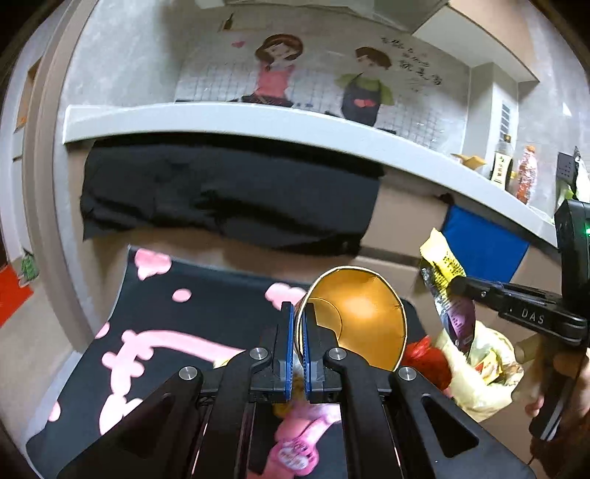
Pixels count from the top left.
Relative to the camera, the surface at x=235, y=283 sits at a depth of 43.9 cm.
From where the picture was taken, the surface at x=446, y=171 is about 33.2 cm away.
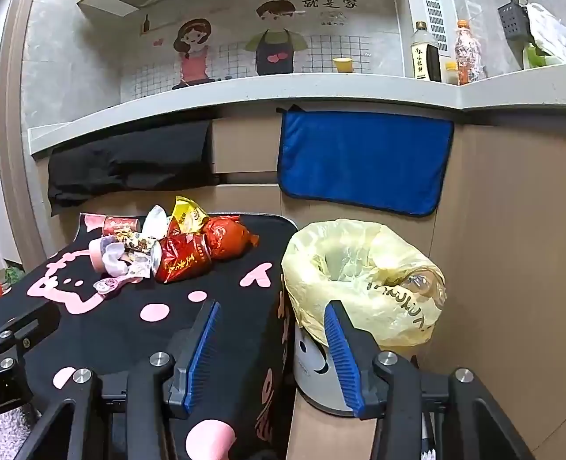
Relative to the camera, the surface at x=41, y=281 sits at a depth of 40.5 cm.
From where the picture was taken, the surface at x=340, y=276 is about 48.8 cm away.
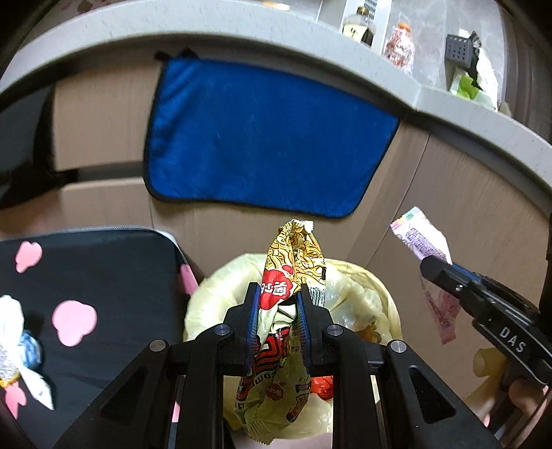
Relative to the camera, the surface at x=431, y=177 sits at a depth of 28.3 cm.
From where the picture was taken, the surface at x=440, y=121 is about 24.3 cm away.
